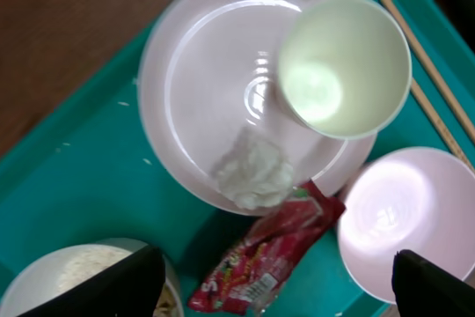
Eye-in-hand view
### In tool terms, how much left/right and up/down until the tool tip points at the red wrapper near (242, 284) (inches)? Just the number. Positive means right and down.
-1.2, 4.6

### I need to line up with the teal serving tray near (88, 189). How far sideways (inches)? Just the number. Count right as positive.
-6.1

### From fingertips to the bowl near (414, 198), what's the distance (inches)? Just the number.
8.1

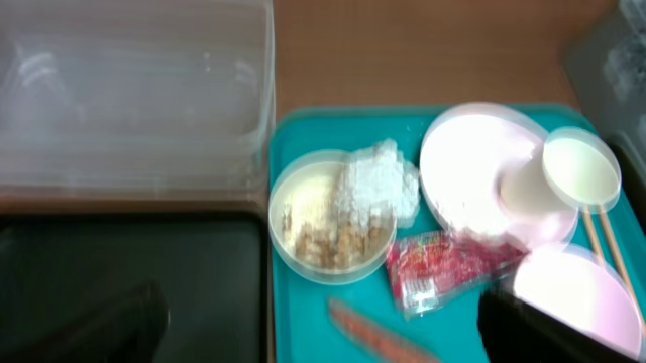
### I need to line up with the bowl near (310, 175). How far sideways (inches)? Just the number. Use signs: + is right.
-0.6

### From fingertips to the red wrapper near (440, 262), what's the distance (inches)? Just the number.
10.0

